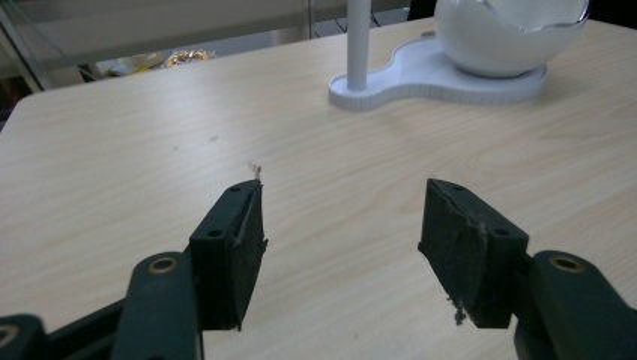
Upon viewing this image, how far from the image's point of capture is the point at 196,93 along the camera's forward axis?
368 mm

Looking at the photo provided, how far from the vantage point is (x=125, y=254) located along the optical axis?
0.647 feet

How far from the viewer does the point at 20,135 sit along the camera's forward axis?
30.5 centimetres

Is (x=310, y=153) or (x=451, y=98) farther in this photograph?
(x=451, y=98)

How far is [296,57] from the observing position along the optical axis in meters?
0.445

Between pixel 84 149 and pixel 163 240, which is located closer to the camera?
pixel 163 240

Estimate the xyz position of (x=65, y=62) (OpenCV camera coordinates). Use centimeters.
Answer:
(-105.4, -49.2, 134.5)

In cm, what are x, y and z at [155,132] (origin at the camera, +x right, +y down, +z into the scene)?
(-15.2, -4.5, 30.3)

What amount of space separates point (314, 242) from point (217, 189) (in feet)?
0.288

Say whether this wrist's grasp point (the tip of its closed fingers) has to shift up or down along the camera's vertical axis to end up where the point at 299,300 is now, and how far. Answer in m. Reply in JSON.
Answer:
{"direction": "down", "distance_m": 0.056}

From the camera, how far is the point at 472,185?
0.788 feet

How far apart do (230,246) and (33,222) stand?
0.228m

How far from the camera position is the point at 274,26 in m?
1.584

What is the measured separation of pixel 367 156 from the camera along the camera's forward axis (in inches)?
10.58

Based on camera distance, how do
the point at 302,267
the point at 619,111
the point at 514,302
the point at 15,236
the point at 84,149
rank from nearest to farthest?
the point at 514,302, the point at 302,267, the point at 15,236, the point at 84,149, the point at 619,111

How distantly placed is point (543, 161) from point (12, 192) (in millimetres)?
411

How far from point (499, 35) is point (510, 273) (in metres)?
0.295

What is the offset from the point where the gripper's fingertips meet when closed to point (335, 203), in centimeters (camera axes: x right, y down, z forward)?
(0.2, 0.9, 11.5)

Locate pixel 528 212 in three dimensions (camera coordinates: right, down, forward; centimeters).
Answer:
(14.1, 2.2, 21.8)

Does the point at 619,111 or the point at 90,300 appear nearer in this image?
the point at 90,300

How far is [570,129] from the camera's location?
0.972ft

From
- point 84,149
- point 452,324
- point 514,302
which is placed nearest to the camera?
point 514,302

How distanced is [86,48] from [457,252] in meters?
1.719

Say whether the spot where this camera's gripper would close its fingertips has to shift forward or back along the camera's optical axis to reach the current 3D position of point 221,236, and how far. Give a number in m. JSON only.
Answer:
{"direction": "back", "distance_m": 0.044}

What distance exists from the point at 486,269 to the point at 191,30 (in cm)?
167.6

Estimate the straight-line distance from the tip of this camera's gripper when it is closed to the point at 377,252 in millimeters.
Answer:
93

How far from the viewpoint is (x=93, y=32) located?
4.366ft
